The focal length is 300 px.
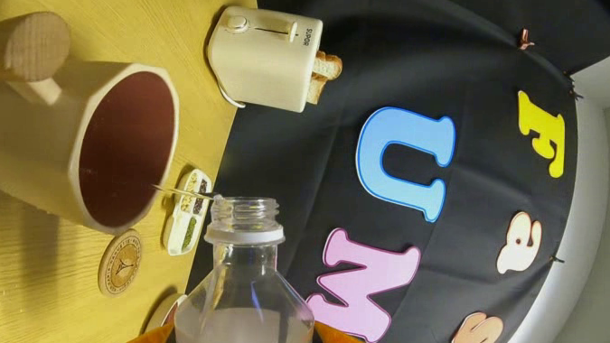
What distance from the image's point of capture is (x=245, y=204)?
11.4cm

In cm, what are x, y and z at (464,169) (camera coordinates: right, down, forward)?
(47.1, -2.0, 78.5)

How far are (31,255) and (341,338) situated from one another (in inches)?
8.80

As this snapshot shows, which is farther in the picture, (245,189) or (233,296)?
(245,189)

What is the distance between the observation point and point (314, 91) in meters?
0.503

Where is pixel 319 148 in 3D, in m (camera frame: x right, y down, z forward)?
(0.038, -0.067, 0.752)

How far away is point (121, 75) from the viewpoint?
0.299 feet

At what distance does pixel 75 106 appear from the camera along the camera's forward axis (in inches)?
3.02

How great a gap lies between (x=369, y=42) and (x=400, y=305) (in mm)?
869

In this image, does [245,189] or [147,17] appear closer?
[147,17]

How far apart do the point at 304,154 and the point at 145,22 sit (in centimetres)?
53.8

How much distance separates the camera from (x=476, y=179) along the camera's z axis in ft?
2.578

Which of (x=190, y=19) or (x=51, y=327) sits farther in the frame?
(x=190, y=19)

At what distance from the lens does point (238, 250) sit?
0.357ft

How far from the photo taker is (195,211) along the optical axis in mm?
455

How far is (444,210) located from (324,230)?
13.77 inches

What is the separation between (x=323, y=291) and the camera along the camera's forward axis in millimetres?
713

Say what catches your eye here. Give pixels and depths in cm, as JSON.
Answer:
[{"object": "cup", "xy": [70, 140], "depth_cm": 7.3}]
